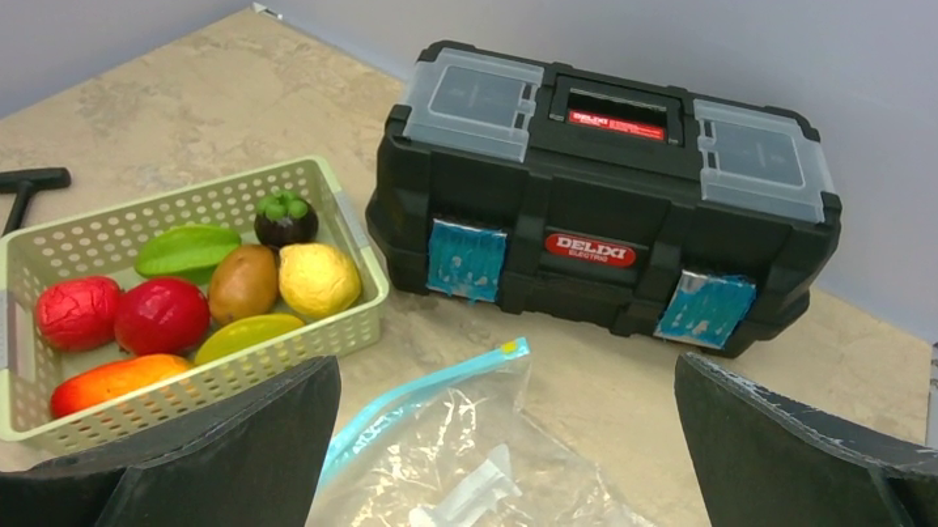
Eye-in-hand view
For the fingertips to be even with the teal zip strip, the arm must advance 0.141 metres.
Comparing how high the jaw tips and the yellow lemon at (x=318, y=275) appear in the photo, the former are lower.
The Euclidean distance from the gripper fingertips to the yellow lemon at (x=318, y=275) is 0.428 metres.
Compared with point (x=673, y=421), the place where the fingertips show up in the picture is higher.
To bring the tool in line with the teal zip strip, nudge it left.
